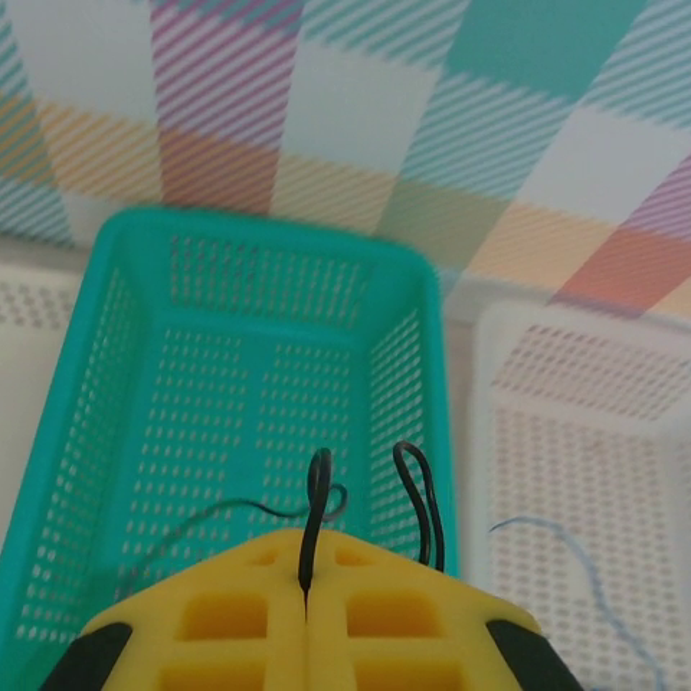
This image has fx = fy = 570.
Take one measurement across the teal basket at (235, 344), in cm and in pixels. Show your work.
Physical span ≈ 26.3 cm
Edges: (32, 452), (446, 427)
Apparent span = √((446 - 32)² + (452 - 427)²) = 415 px
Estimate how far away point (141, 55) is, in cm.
35.1
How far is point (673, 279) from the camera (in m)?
0.468
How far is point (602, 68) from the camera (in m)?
0.322
